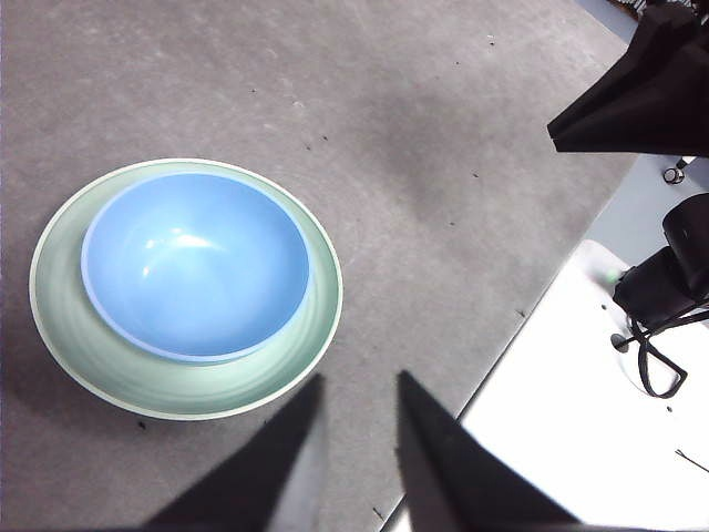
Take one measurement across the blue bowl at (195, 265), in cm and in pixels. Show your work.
Real size: about 14.0 cm
Edge pixels: (81, 267), (309, 267)
Apparent size = 309 - 81 = 228 px
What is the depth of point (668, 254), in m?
0.471
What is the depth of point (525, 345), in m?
0.446
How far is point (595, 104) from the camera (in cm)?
30.8
